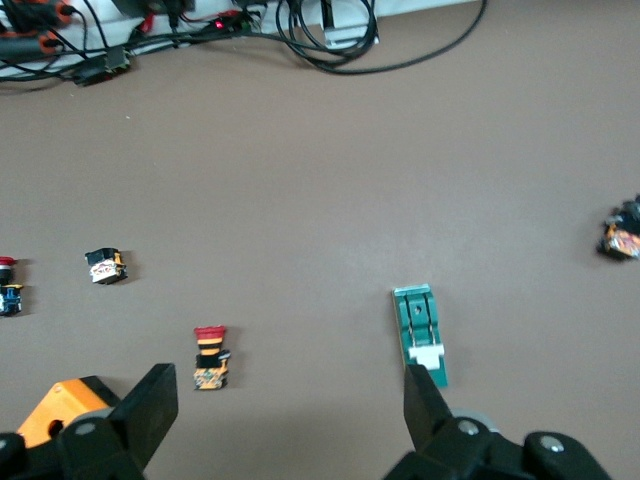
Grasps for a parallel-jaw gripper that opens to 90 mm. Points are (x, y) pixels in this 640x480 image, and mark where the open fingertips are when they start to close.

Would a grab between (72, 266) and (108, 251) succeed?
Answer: No

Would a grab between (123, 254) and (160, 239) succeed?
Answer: No

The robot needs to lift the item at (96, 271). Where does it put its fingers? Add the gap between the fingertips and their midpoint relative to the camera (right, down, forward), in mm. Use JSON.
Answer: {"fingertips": [[104, 244], [114, 291]], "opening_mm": 69, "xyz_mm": [-290, 31, 524]}

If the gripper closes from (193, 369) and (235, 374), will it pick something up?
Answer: Yes

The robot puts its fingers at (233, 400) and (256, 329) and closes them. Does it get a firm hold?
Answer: No

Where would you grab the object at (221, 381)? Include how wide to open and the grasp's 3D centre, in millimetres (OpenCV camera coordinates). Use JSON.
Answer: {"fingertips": [[193, 357], [239, 355]], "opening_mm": 60, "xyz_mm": [-134, 141, 487]}

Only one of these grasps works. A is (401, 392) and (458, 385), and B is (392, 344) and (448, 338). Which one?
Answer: B

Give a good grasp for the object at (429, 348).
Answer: [[392, 340], [446, 331]]

